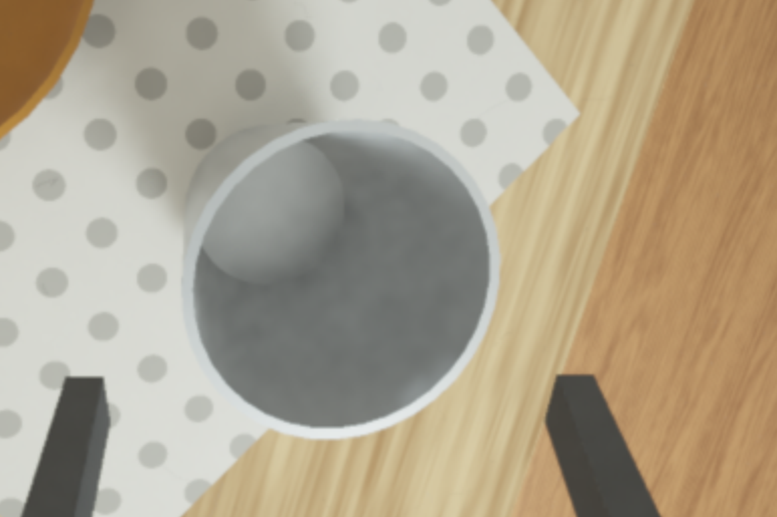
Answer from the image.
Input: What is the projected distance from the fingertips to the cup along the approach direction? Answer in a sentence.
Output: The fingertips would draw even with the cup after a forward move of 15.2 centimetres.
Input: Is pixel (x=180, y=349) inside 30 centimetres of the manipulator's finger tips? True or false?
Output: True
Input: How far forward along the approach axis does pixel (x=586, y=75) sit relative to the gripper's fingertips? Answer in a sentence.
Output: Along the tool axis, pixel (x=586, y=75) sits beyond the tool tip by 21.9 centimetres.
Input: The cup, relative to the gripper: left side or right side? Answer in a sentence.
Output: Aligning the TCP with the cup requires a shift to the right.
Input: To grab pixel (x=586, y=75), do I steer left or right? Answer in a sentence.
Output: For alignment with pixel (x=586, y=75), the direction of travel is right.
